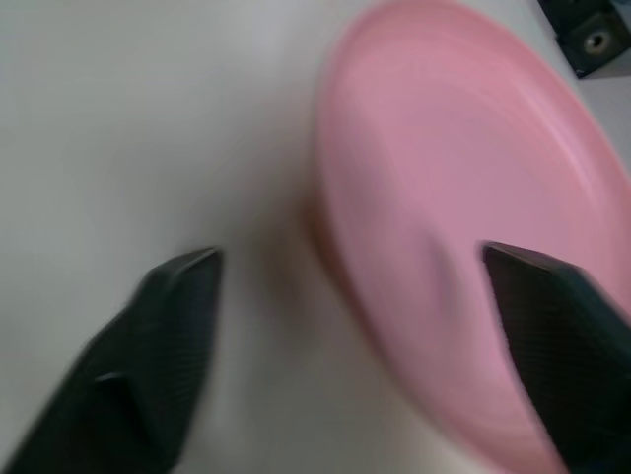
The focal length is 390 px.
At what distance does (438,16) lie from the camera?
180 millimetres

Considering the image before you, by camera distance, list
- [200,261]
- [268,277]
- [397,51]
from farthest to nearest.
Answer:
[397,51], [268,277], [200,261]

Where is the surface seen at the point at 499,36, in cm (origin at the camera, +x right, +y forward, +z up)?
(9.0, 18.5, 9.6)

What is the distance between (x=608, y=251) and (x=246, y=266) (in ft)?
0.656

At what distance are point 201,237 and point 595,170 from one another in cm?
21.1

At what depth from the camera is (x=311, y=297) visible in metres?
0.114

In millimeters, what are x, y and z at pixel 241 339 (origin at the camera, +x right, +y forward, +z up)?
(-18, 101, -27)

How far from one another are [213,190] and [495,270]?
7.9 cm

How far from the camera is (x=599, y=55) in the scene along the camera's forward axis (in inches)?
12.42

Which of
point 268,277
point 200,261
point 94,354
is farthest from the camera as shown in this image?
point 268,277

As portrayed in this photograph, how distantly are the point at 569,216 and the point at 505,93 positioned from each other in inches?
2.84

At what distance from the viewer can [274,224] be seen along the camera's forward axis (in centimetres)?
11.8

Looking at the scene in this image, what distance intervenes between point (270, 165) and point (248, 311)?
0.047m

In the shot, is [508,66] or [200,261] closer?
[200,261]

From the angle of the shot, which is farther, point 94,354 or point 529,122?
point 529,122

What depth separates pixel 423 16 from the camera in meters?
0.180

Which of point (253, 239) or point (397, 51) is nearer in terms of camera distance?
point (253, 239)

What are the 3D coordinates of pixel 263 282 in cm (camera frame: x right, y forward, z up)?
(-1.3, 11.0, -1.3)

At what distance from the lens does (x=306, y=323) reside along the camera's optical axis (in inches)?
4.36

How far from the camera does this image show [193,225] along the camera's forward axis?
0.106 metres

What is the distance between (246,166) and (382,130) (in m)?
0.060

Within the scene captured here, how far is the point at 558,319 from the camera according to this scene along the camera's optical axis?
70 mm

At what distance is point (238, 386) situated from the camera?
0.318ft
